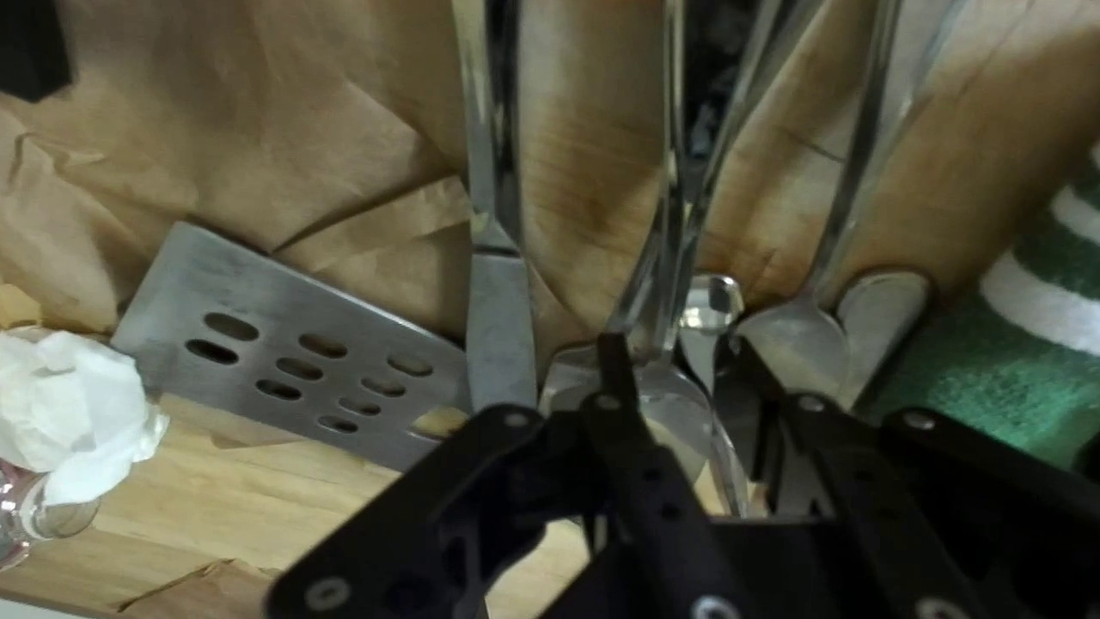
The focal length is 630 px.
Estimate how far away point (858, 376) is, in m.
0.181
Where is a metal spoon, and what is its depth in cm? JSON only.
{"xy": [796, 336], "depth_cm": 16.9}
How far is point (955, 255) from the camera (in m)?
0.153
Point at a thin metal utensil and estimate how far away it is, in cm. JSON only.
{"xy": [883, 302], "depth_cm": 16.3}
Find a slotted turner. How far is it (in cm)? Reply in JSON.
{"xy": [250, 340], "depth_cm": 19.2}
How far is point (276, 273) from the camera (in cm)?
17.1
